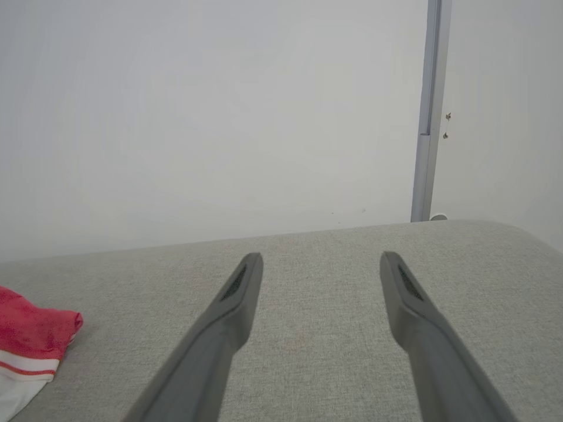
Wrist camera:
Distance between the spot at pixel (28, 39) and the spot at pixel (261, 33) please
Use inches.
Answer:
14.2
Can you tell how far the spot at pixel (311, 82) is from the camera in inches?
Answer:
19.4
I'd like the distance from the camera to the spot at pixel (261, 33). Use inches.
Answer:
18.3
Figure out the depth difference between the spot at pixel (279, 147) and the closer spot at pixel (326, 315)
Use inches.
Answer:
10.8
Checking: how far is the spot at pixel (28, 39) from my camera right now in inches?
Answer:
18.7
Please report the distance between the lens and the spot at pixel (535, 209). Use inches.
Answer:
25.7
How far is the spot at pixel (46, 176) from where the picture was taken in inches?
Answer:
22.4
